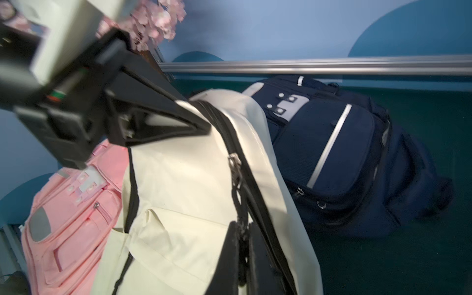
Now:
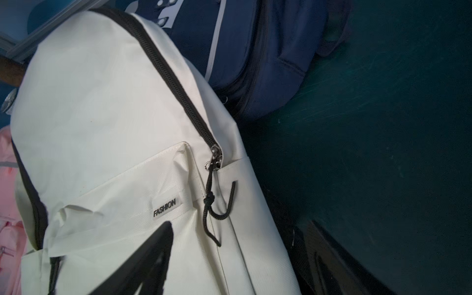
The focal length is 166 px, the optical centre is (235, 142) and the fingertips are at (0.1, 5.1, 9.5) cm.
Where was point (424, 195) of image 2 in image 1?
out of view
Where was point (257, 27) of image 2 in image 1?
[366, 166]
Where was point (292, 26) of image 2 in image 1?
[400, 188]
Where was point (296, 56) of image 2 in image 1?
[400, 213]
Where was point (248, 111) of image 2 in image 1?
[345, 227]
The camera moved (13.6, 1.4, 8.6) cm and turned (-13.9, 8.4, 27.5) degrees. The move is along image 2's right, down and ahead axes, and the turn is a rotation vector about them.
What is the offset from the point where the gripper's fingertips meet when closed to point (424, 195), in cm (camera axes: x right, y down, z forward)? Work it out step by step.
In image 1: out of view, so can't triangulate
Depth ≈ 15.4 cm
Right of the camera ≈ 17.7 cm
Down from the camera ≈ 4.7 cm
Offset = (right, down, depth) - fingertips = (17.7, 4.7, 15.4) - (0.1, 5.1, 9.5) = (17.6, -0.4, 5.9) cm
Between the fingers? no
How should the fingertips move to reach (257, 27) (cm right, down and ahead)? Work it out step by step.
In image 1: (366, 166)
Lens distortion: small
Corrected for the turn = (366, 166) rotated by (13.9, -8.4, -27.5) degrees = (322, 73)
Parallax in x = 322 - 257 = 65 px
Pixels from centre = 322 - 235 = 87 px
Depth = (focal length · move right - pixels from centre · move ahead) / parallax = (166 · 13.6 - 87 · 8.6) / 65 = (2257.6 - 748.2) / 65 = 1509.4 / 65 = 23.2 cm
Right of the camera ≈ 3.1 cm
Down from the camera ≈ -15.1 cm
Offset = (right, down, depth) - fingertips = (3.1, -15.1, 23.2) - (0.1, 5.1, 9.5) = (3.0, -20.2, 13.7) cm
Between the fingers? no
